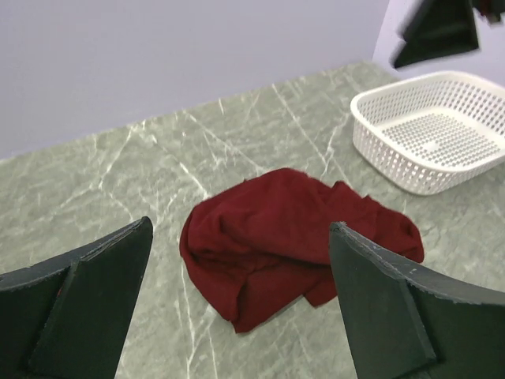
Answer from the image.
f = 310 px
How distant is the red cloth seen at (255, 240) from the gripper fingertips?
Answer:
~0.228 m
